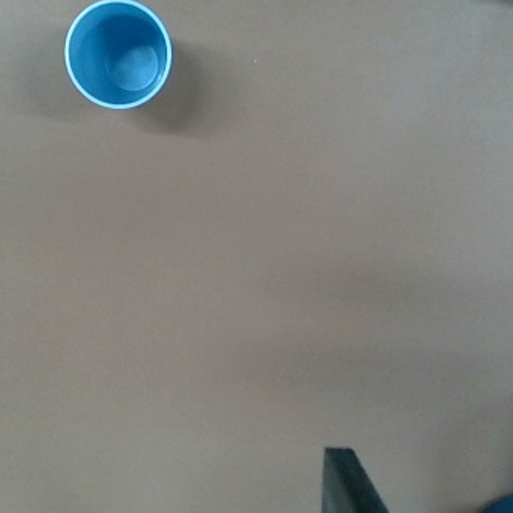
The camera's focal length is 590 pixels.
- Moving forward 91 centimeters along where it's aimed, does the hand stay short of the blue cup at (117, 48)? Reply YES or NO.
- NO.
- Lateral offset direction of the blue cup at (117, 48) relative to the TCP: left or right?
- Left.
